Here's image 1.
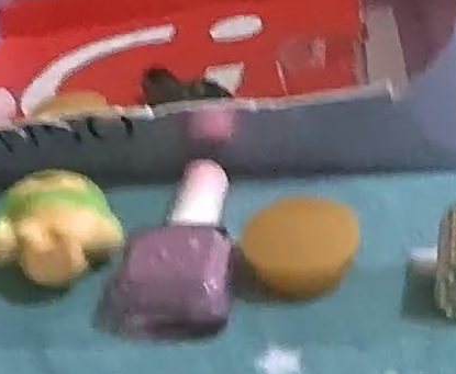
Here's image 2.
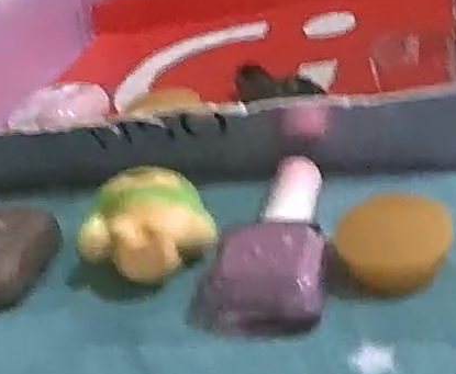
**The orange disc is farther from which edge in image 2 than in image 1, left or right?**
Left.

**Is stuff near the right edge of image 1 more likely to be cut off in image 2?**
Yes.

